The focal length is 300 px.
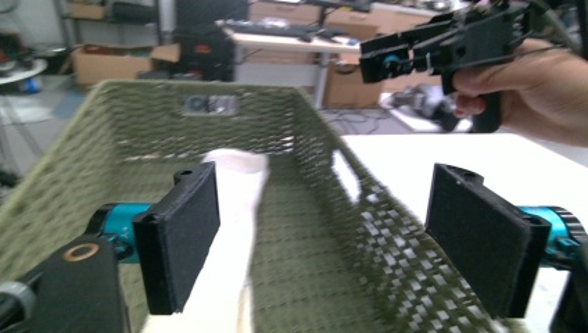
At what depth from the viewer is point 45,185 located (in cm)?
21.8

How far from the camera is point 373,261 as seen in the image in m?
0.274

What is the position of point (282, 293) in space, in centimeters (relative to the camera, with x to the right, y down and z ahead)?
(-1.1, 11.8, 28.0)

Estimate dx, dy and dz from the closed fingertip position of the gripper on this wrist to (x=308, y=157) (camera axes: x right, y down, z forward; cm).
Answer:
(1.0, -2.0, 30.3)

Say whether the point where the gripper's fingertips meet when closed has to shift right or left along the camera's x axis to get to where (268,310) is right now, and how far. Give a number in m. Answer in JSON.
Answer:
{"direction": "left", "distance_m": 0.032}

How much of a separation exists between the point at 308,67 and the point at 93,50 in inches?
67.52

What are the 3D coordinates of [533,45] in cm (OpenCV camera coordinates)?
(18.5, -9.4, 23.1)

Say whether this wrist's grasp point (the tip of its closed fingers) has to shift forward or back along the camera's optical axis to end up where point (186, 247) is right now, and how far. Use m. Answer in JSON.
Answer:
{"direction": "back", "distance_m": 0.037}

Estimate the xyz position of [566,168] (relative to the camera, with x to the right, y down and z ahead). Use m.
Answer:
(0.564, 0.004, 0.619)

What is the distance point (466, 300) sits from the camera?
18.3 centimetres

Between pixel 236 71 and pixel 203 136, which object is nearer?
pixel 203 136

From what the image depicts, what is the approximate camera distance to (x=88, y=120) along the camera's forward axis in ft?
1.012

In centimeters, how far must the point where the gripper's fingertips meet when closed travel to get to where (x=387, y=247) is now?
16.9

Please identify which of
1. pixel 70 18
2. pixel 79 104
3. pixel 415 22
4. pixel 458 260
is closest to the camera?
pixel 458 260

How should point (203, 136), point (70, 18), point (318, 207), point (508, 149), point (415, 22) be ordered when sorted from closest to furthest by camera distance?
point (318, 207) < point (203, 136) < point (508, 149) < point (70, 18) < point (415, 22)

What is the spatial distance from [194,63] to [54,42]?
3.830 ft

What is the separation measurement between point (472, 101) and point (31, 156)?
2016 millimetres

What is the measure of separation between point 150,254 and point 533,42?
0.972ft

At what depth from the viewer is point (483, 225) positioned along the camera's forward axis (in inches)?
3.00

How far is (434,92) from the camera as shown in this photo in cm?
269.7

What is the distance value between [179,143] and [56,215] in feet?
0.732

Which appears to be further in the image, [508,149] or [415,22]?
[415,22]

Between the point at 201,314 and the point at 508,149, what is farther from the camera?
the point at 508,149

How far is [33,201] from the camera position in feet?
0.667

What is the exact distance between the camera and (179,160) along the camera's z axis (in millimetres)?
446

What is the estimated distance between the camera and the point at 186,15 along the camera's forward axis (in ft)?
8.943

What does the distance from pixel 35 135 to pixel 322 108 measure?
197.5 cm
